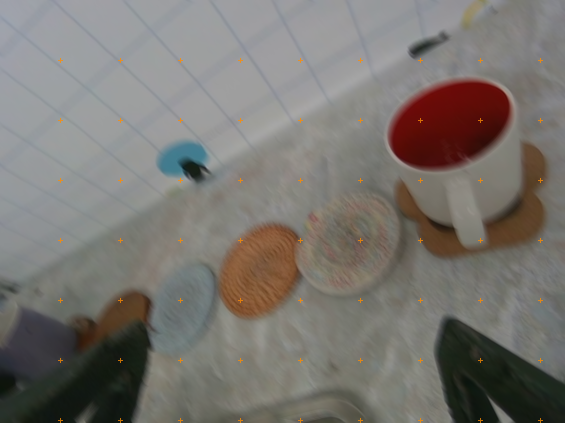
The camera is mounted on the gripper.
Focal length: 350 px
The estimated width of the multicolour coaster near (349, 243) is 10.5 centimetres.
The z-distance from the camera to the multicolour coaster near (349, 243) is 32.5 centimetres.
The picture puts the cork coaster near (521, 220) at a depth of 25.5 centimetres.
